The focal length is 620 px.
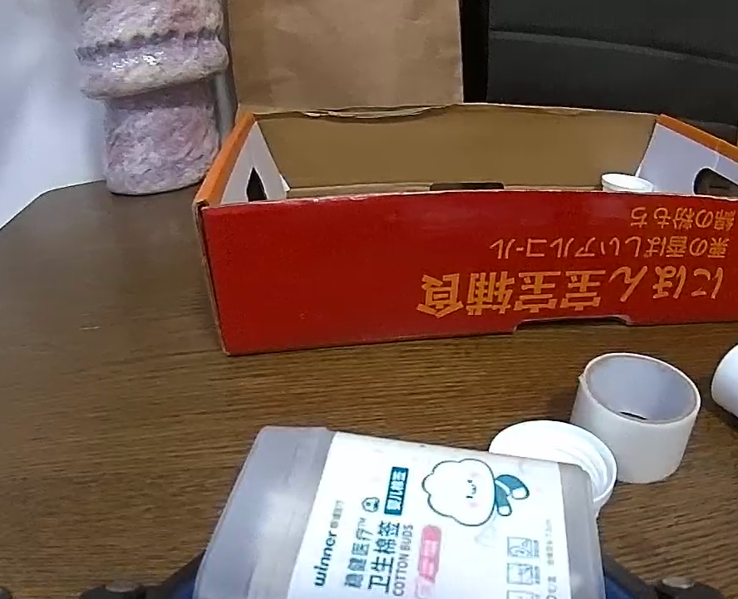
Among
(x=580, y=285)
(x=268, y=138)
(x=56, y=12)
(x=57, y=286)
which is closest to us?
(x=580, y=285)

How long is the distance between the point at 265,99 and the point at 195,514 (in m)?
0.44

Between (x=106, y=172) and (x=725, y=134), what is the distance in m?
0.58

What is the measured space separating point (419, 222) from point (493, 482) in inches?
5.42

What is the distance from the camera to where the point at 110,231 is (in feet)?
1.47

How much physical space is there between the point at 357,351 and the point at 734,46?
48.1 cm

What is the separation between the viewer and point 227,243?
24.6 cm

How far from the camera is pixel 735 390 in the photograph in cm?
21.0

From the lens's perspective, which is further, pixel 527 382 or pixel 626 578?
pixel 527 382

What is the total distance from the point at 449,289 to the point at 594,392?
80mm

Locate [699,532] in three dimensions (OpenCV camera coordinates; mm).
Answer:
(107, 72, 169)

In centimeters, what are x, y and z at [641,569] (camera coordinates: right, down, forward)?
(8.1, 7.8, 15.9)

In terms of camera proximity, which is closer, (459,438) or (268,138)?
(459,438)

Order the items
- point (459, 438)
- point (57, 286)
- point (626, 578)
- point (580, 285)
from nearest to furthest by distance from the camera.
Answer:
point (626, 578) → point (459, 438) → point (580, 285) → point (57, 286)

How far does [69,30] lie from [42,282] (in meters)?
0.34

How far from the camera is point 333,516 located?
12.2 centimetres

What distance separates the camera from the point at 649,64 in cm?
49.1

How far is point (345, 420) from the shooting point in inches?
9.11

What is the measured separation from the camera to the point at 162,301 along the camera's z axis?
1.082ft

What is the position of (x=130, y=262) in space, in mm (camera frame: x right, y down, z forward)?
(-155, -28, 384)

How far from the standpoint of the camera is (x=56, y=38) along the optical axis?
0.55m

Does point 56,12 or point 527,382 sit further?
point 56,12

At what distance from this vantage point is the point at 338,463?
136 mm
